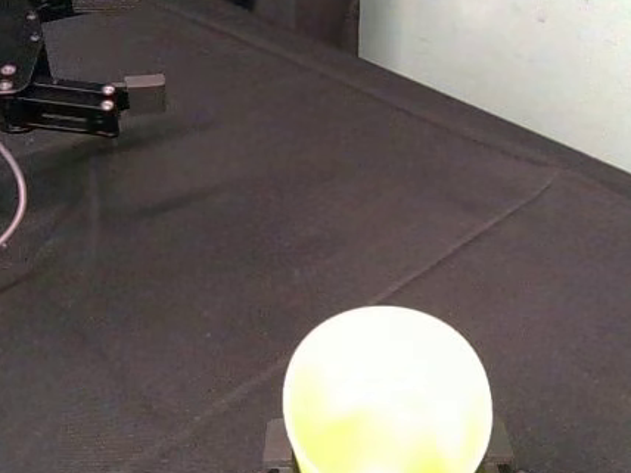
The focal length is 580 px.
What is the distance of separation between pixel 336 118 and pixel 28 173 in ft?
0.758

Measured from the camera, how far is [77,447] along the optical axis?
24.4cm

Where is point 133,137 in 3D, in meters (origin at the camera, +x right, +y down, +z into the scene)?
(-0.139, -0.076, 0.455)

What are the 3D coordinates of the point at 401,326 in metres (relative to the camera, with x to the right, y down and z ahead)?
(0.026, 0.027, 0.173)

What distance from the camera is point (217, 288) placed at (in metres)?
0.319

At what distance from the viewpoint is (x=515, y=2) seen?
710 millimetres

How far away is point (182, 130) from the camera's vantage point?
463 mm

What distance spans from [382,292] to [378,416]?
0.131m

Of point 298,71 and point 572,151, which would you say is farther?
point 298,71

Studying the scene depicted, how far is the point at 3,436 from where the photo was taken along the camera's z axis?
24.9cm

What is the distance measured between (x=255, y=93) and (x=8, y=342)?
11.91 inches

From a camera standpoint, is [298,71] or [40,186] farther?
[298,71]

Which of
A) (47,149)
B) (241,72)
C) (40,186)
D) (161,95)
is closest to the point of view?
(161,95)

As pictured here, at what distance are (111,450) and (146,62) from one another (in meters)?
0.427

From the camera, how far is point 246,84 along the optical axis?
530mm

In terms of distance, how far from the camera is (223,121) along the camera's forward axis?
47.5 cm

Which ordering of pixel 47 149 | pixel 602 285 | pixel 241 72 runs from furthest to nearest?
pixel 241 72, pixel 47 149, pixel 602 285

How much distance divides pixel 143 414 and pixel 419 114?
328 mm

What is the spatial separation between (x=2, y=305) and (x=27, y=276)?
0.077 ft

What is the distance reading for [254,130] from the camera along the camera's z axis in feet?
1.512

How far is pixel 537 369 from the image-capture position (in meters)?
0.268

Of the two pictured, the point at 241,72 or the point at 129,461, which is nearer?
the point at 129,461

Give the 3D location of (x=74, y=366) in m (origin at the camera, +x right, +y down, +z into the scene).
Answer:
(-0.114, 0.062, 0.279)
